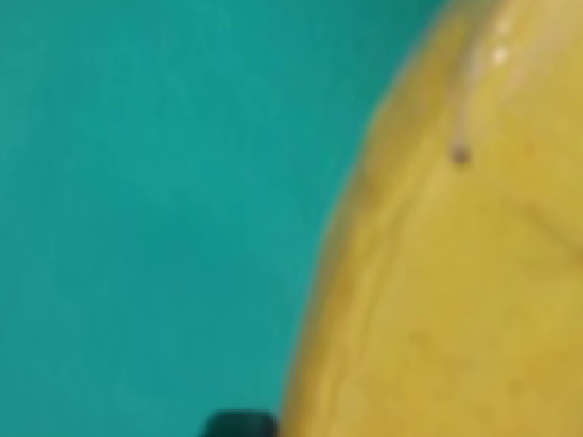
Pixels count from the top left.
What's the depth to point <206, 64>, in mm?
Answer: Point <206, 64> sits 266 millimetres from the camera.
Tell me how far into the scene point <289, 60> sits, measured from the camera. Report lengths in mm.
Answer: From the viewpoint of this photo, point <289, 60> is 265 millimetres away.
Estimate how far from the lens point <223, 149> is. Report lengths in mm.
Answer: Point <223, 149> sits 267 millimetres from the camera.
